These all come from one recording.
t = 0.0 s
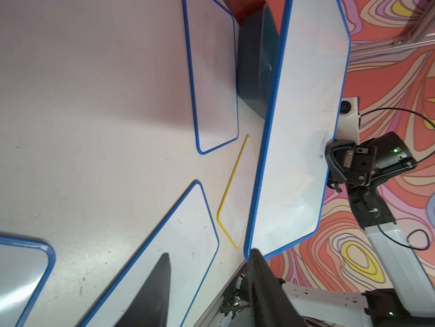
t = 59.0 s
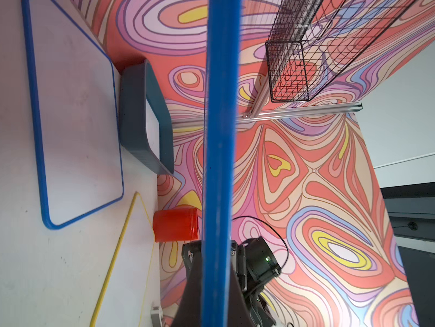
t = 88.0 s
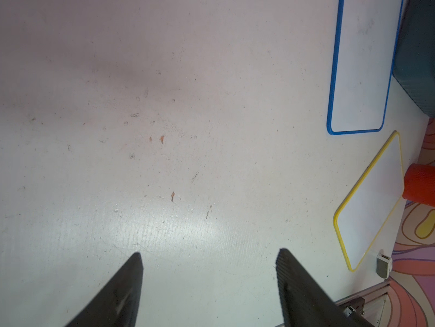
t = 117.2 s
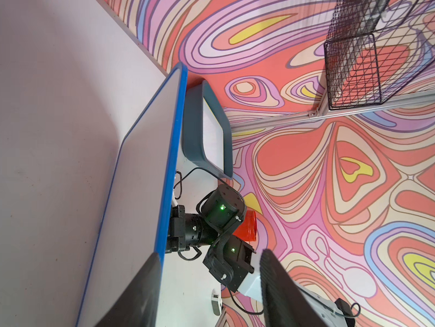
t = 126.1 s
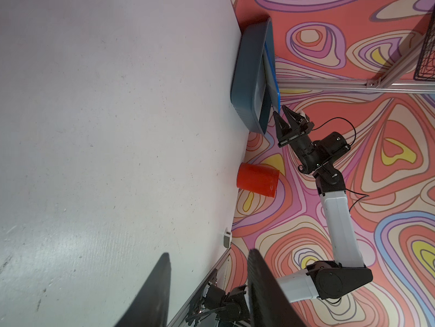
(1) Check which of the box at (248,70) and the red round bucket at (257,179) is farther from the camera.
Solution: The red round bucket.
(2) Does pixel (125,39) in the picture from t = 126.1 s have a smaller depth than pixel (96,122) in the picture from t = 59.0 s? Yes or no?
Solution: Yes.
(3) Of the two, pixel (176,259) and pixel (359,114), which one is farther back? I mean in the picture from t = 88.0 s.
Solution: Pixel (359,114).
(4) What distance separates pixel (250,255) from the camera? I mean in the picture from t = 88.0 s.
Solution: ~11.7 inches.
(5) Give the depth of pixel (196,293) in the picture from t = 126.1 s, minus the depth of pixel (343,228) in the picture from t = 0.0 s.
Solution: -8.0 inches.
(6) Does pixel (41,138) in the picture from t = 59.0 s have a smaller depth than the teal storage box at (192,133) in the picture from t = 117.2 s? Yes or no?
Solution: Yes.
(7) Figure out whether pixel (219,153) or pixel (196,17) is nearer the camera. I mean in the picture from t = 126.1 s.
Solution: Pixel (196,17).
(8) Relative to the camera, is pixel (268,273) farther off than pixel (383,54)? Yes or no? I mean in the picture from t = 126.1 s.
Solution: No.
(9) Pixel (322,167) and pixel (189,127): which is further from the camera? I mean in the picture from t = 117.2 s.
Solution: Pixel (322,167).
